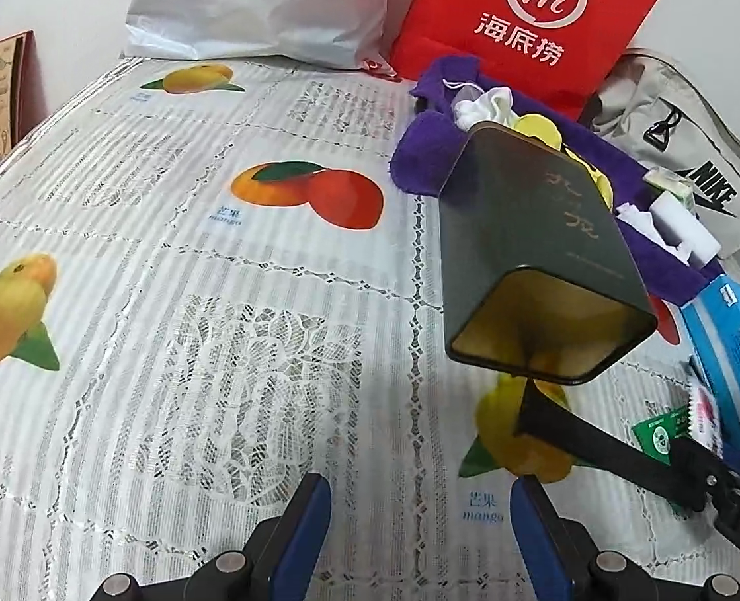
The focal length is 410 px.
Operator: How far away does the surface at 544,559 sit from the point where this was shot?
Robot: approximately 7.0cm
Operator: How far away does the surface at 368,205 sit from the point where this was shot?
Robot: approximately 22.2cm
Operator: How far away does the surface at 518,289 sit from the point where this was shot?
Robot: approximately 13.6cm
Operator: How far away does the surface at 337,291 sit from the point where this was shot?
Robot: approximately 17.7cm
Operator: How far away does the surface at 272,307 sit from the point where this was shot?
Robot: approximately 16.3cm
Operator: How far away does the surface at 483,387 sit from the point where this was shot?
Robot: approximately 16.6cm
